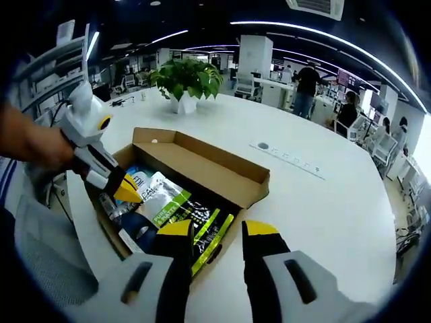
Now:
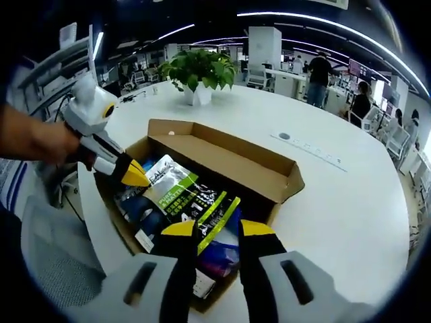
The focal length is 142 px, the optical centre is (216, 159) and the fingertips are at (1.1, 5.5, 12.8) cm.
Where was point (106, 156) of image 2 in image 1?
[100, 170]
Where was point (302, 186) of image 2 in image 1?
[267, 192]
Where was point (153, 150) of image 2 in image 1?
[137, 157]
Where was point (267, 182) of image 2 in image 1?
[241, 189]
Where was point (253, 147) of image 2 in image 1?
[230, 156]
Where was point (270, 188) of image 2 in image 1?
[242, 194]
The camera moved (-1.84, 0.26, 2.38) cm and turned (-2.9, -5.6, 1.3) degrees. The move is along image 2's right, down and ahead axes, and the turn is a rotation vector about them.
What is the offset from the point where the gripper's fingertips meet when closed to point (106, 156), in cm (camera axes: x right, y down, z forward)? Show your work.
Match in image 1: (100, 170)
Lens distortion: too large to triangulate
Depth ≈ 15.5 cm
Right of the camera ≈ -15.2 cm
Down from the camera ≈ -0.4 cm
From the fingertips = (right, down, depth) − fingertips = (-15.2, -0.4, 15.5) − (1.1, 5.5, 12.8) = (-16.3, -5.9, 2.7) cm
Is that point where the fingertips would close? no
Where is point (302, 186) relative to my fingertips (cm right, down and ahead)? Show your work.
Match in image 1: (267, 192)
Lens distortion: too large to triangulate
Depth ≈ 14.5 cm
Right of the camera ≈ 10.4 cm
Down from the camera ≈ 3.2 cm
From the fingertips = (right, down, depth) − fingertips = (10.4, 3.2, 14.5) − (1.1, 5.5, 12.8) = (9.3, -2.3, 1.7) cm
Is that point where the fingertips would close? no
